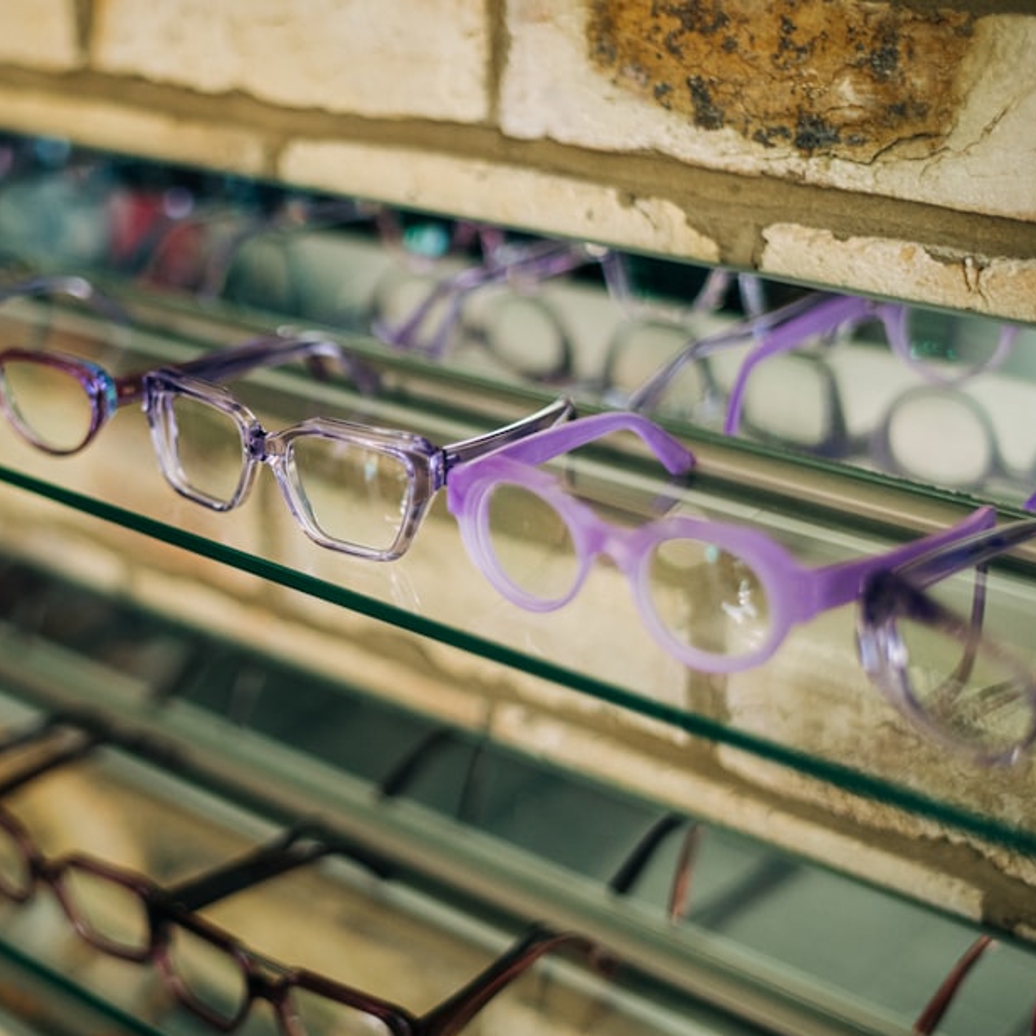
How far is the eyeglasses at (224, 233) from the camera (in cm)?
94.7
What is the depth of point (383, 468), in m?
0.62
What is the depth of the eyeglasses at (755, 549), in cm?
55.7
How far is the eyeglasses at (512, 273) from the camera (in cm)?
82.6
